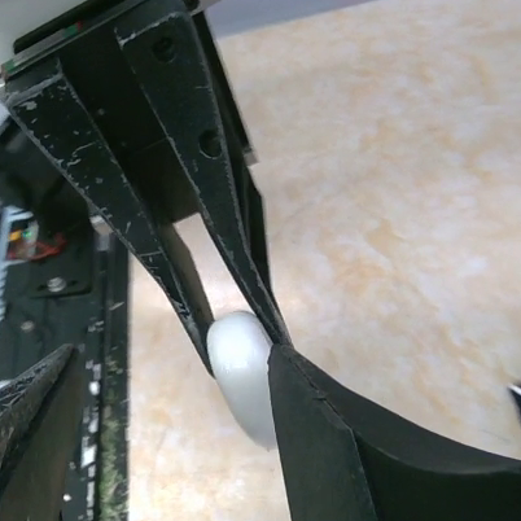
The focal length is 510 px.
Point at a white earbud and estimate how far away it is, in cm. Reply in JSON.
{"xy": [239, 345], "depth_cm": 16.6}
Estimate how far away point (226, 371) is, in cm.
16.7
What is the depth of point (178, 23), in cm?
14.4
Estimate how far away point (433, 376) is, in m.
0.398
